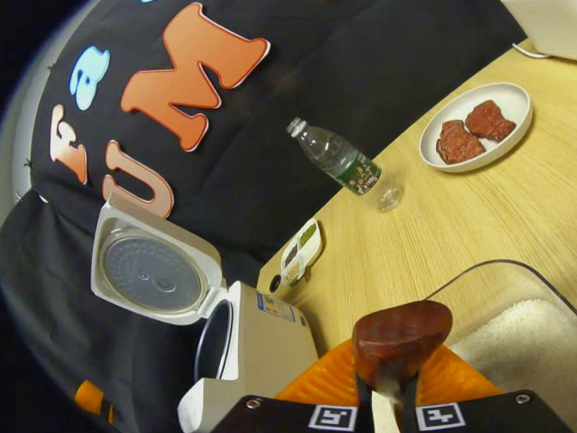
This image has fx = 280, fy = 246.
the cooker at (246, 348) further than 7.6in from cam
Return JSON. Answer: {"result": true}
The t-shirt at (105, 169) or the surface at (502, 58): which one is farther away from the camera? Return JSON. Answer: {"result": null}
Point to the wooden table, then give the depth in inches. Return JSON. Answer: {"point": [567, 184], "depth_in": 6}
